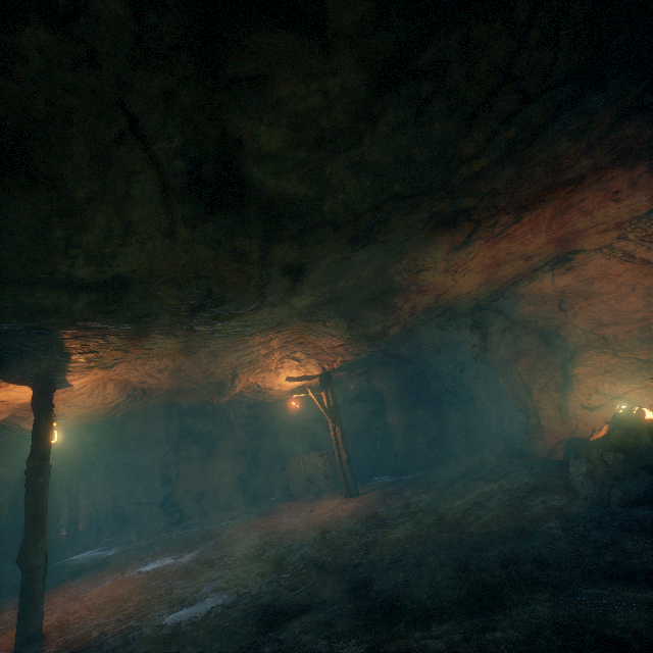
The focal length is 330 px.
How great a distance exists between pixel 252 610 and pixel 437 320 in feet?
30.5

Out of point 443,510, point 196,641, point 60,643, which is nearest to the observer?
point 196,641

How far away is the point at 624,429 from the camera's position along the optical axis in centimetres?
620

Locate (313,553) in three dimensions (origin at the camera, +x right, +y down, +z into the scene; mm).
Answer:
(-259, 4609, 6629)

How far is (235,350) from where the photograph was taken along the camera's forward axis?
10.3 metres

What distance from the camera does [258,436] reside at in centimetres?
1964

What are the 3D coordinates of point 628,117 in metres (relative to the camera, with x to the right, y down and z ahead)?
(3.72, -2.57, 4.03)

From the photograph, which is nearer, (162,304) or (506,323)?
(162,304)

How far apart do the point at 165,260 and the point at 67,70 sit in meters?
2.12

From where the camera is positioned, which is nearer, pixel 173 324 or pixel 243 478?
pixel 173 324

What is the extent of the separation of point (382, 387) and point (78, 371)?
40.2 feet

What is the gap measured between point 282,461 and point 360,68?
19046mm

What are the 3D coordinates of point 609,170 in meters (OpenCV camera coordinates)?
(4.59, -2.52, 5.29)

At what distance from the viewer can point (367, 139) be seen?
3.50m

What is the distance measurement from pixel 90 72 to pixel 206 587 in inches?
306

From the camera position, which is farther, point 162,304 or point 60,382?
point 60,382

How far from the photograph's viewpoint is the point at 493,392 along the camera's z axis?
1942cm

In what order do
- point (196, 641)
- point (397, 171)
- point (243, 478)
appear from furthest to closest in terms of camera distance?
point (243, 478) > point (196, 641) > point (397, 171)

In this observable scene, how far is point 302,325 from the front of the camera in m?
9.38

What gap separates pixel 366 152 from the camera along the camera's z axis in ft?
11.9

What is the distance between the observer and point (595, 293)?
8.82 meters

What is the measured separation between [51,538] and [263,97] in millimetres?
19126

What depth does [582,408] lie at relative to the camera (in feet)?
31.0
